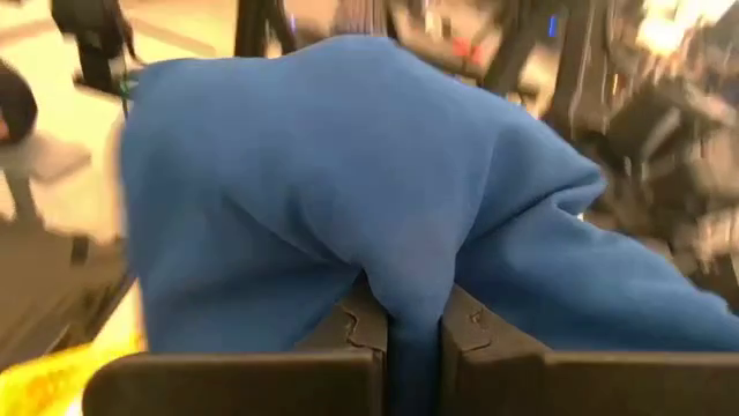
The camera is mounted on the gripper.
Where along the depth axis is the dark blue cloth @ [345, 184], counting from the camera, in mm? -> 85 mm
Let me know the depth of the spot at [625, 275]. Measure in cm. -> 10.7 cm
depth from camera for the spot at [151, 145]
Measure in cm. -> 9.6 cm
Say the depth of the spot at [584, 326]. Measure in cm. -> 10.1 cm
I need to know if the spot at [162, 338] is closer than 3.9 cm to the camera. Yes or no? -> no
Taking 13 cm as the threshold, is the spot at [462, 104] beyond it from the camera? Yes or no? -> no
